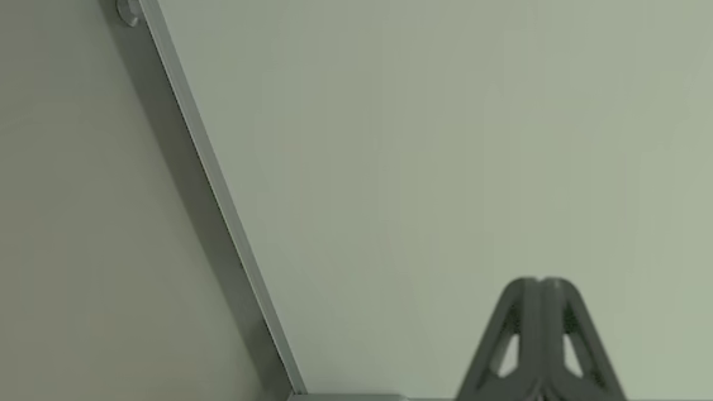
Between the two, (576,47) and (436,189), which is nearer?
(576,47)

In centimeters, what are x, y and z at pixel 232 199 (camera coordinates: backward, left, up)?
(-82.4, 14.5, 0.0)

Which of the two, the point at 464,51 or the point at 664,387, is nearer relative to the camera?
the point at 464,51

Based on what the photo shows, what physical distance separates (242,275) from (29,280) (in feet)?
1.180

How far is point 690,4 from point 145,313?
68.4 centimetres

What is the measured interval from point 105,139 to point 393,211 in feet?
1.034

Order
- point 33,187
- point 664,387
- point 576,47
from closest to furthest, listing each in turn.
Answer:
point 576,47, point 33,187, point 664,387

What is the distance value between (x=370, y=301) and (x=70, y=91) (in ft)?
1.333

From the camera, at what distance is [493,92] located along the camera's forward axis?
0.651 metres

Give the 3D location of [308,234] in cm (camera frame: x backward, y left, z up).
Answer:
(-81.8, 5.6, -4.3)

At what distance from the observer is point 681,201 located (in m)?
0.643

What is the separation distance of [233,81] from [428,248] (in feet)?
0.945

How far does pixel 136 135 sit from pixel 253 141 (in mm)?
138

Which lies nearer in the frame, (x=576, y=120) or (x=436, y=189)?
(x=576, y=120)

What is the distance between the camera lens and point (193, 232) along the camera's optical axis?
88.9cm

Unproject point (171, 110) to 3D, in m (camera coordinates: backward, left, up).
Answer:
(-0.860, 0.220, 0.110)

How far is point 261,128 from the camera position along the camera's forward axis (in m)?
0.759

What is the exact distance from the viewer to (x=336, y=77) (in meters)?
0.698

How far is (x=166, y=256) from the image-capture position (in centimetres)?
83.4

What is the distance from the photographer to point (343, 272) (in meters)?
0.835

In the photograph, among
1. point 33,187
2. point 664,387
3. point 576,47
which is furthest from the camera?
point 664,387

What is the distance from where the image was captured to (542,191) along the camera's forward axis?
69.1 cm

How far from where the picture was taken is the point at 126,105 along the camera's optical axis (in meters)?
0.788
